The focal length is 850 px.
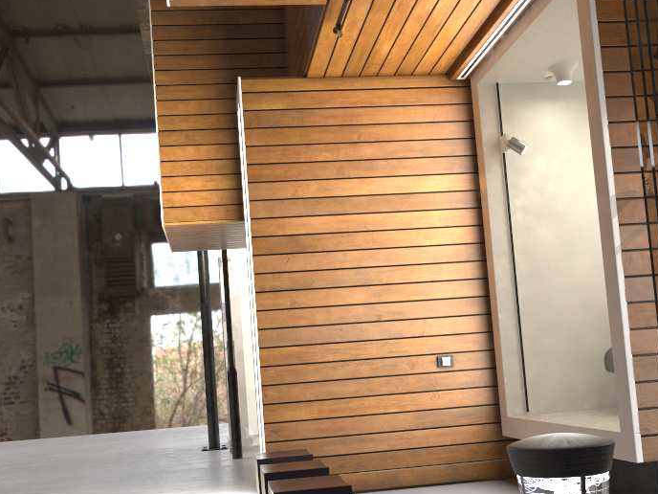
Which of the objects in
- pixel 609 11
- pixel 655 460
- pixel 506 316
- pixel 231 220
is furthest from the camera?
pixel 231 220

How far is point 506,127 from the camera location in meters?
6.34

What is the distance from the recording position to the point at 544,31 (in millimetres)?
5428

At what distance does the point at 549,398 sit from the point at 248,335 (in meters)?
4.84

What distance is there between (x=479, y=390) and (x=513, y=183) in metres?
1.54

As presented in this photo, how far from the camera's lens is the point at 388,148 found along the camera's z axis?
6381mm

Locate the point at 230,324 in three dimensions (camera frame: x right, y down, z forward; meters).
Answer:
(-1.09, 0.86, 9.38)

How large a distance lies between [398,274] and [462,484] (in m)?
1.59

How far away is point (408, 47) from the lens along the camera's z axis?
5928 mm

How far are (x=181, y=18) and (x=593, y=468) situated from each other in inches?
251

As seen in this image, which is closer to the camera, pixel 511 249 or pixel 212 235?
pixel 511 249

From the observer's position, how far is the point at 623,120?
4.42 metres

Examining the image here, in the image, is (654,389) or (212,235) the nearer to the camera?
(654,389)

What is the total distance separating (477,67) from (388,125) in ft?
2.51

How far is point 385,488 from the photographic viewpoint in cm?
612

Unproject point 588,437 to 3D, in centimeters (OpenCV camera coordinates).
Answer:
(65, 47, 209)

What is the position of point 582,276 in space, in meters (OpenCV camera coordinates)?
(1.87, 0.22, 6.24)

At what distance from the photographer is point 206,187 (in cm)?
735

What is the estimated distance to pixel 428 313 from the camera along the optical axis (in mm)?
6230

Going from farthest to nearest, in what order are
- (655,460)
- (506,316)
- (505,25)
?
(506,316) → (505,25) → (655,460)

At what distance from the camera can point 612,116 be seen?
4.42 metres

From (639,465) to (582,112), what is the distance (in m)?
2.92

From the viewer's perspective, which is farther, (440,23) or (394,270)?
(394,270)
